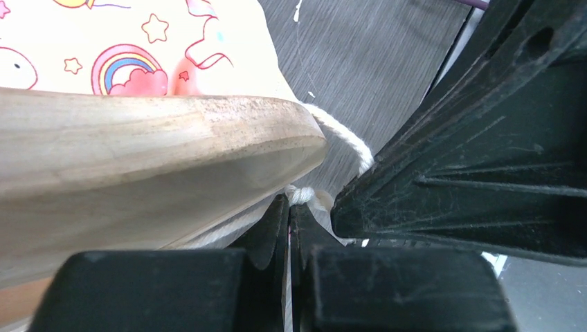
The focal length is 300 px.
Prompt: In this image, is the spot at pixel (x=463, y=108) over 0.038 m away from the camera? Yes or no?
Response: Yes

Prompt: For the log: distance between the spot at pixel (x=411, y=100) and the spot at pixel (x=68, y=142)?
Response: ~29.3 cm

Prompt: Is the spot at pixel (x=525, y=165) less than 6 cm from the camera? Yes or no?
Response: No

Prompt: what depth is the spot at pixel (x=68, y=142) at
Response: ~4.1 cm

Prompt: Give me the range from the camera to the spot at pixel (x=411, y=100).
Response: ~28.8 cm

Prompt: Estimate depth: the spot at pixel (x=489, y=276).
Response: ~3.3 cm

